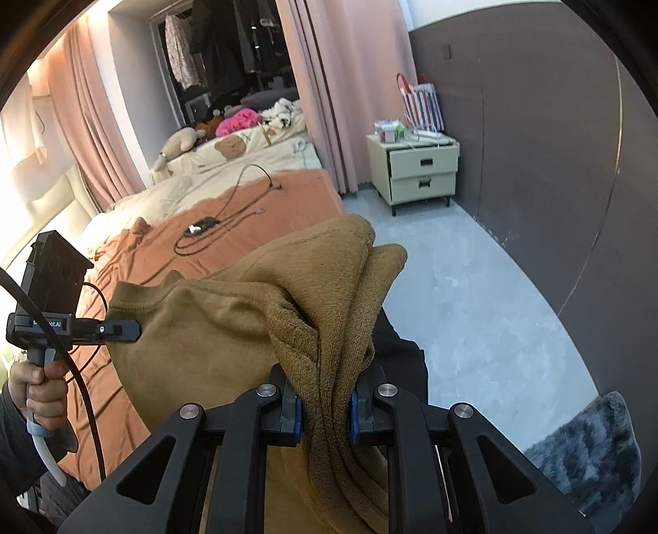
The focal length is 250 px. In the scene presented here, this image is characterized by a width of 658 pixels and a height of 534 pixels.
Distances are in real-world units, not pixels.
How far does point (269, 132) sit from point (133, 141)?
1.012 metres

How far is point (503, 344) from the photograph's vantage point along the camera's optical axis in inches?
31.51

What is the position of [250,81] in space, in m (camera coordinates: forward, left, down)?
(1.478, 0.531, -1.435)

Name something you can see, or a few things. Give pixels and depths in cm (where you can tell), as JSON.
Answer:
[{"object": "grey fuzzy rug", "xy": [588, 456]}, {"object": "cream nightstand", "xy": [419, 168], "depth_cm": 124.9}, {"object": "brown garment", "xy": [230, 328], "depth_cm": 14.4}]

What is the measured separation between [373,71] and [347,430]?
5.448 feet

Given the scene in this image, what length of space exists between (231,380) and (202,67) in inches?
85.54

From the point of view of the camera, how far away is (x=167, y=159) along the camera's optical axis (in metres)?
1.475

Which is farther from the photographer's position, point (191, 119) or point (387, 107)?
point (191, 119)

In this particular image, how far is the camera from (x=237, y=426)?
2.44 inches

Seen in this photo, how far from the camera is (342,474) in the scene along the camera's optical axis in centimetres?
8.2

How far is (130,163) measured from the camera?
1370 millimetres

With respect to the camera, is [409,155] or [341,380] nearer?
[341,380]

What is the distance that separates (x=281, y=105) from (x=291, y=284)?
1.816 metres

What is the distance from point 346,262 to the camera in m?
0.107

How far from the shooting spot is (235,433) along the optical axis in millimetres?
59

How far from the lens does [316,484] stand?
0.263 ft

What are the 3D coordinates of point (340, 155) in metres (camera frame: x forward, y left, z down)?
(1.499, -0.111, -0.742)

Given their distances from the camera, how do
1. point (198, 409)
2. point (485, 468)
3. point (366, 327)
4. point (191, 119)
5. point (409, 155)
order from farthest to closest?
1. point (191, 119)
2. point (409, 155)
3. point (366, 327)
4. point (198, 409)
5. point (485, 468)
